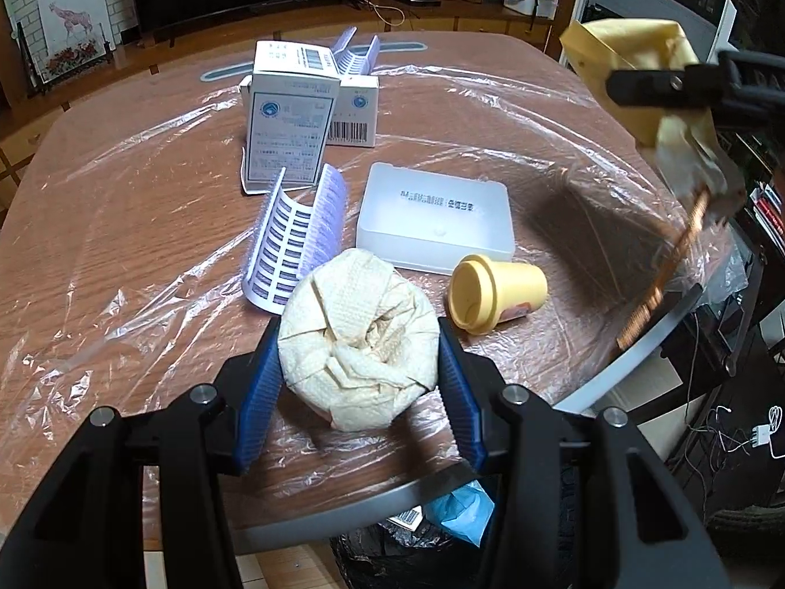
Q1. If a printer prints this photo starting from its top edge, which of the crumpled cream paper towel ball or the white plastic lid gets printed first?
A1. the white plastic lid

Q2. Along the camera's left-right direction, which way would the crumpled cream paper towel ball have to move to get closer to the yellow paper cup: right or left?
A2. right

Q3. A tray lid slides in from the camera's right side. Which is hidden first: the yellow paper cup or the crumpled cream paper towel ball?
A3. the yellow paper cup

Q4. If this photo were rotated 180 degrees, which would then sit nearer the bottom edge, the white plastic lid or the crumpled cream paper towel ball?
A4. the white plastic lid

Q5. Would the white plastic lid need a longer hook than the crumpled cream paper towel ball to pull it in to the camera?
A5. yes

